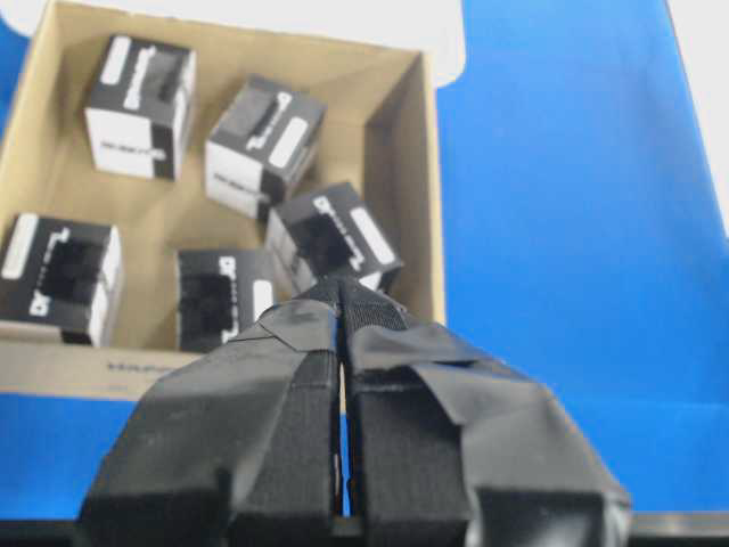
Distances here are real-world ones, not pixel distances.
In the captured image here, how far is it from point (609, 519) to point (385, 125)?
407 millimetres

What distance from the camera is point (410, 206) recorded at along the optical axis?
39.9cm

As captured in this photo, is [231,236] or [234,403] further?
[231,236]

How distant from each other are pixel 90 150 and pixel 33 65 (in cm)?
6.6

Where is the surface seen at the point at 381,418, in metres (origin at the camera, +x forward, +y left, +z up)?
(0.090, -0.004, -0.019)

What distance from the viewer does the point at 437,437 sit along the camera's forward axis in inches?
3.37

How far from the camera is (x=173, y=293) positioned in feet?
1.272

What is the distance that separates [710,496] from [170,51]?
14.82 inches

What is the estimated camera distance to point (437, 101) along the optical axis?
480 millimetres

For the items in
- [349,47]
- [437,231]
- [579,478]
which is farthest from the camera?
[349,47]

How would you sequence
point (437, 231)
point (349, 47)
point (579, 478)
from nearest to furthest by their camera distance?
point (579, 478) → point (437, 231) → point (349, 47)

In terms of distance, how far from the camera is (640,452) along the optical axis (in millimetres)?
382

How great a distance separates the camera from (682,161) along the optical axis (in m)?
0.491

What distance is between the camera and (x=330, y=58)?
41.6 centimetres

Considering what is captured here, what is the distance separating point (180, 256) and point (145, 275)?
0.210 ft

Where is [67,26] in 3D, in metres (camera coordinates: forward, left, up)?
(0.401, 0.158, 0.135)

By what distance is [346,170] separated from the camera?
0.444m

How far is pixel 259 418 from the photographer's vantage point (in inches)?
3.44

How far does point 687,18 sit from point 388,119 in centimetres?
29.3

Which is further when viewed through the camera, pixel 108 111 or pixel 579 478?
pixel 108 111

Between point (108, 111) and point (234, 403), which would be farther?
point (108, 111)

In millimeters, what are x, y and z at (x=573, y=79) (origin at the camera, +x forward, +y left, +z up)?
(512, -157, 135)

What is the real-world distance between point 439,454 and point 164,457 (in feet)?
0.101
